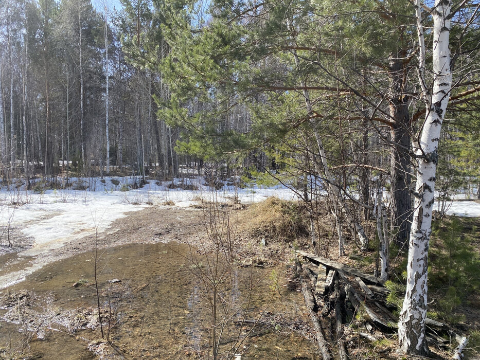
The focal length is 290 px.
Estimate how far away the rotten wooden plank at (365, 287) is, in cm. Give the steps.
Endpoints: (356, 276), (372, 297)
Actual span ≈ 35.0 cm
Span in the image = sqrt((372 - 356)^2 + (297 - 276)^2) = 26 px
Distance from the camera = focal length * actual span / span in the image = 290 * 35.0 / 26 = 390.4 cm
